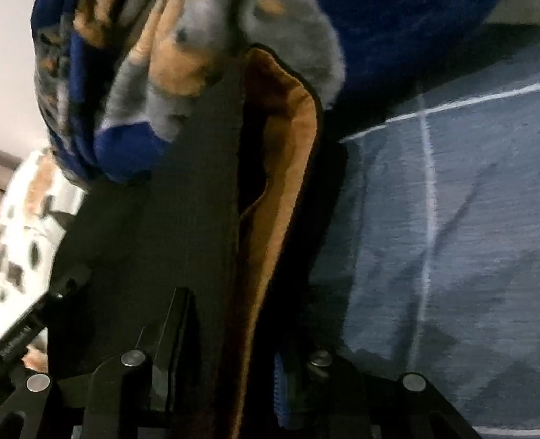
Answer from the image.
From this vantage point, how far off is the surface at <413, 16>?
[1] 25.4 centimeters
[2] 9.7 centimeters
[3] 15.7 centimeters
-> [2] 9.7 centimeters
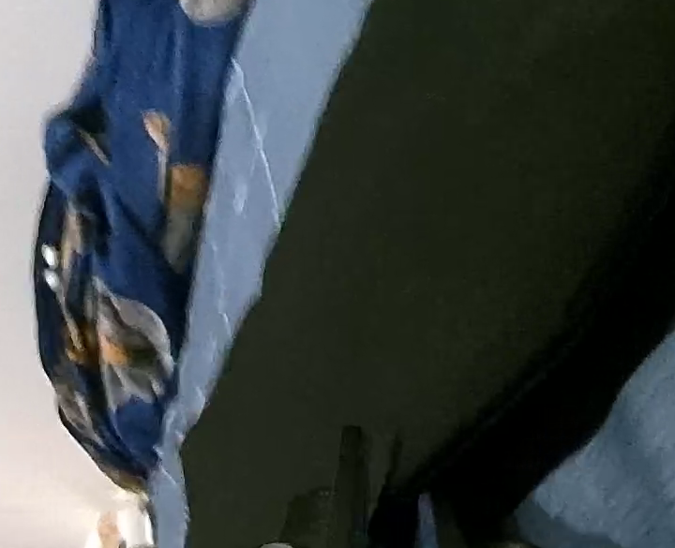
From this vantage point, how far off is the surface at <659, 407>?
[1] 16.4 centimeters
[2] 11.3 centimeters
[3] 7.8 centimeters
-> [3] 7.8 centimeters
